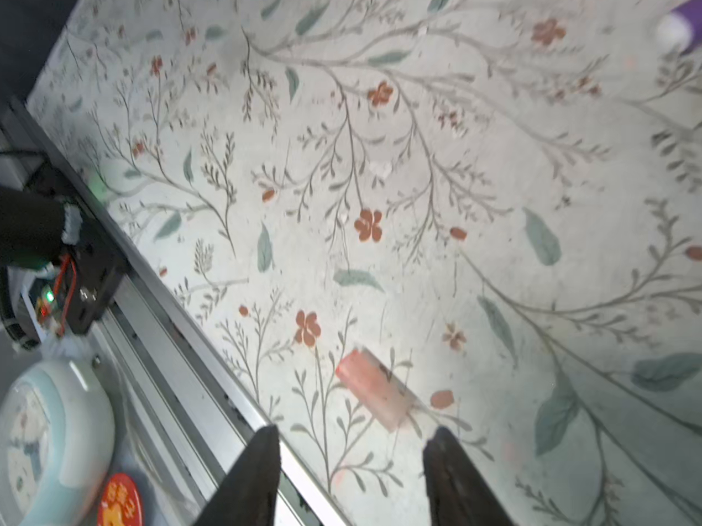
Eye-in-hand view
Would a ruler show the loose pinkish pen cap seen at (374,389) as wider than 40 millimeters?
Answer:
no
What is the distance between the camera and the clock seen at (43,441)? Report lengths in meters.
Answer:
around 0.250 meters
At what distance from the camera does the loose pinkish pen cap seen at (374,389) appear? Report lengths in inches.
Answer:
around 6.6 inches
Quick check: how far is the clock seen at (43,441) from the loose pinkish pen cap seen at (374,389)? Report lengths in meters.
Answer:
around 0.242 meters
